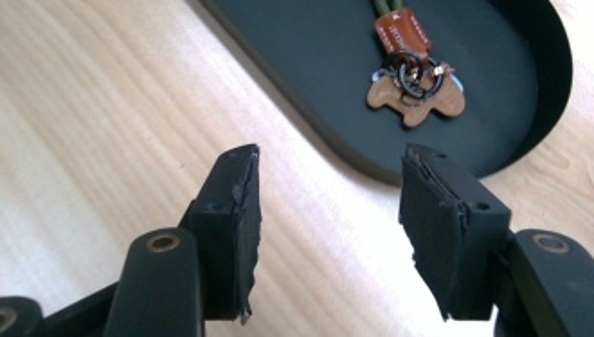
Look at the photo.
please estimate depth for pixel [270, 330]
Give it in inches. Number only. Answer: 8.3
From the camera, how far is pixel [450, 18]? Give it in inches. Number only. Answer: 9.9
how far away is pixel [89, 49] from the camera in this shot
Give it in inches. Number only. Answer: 9.7
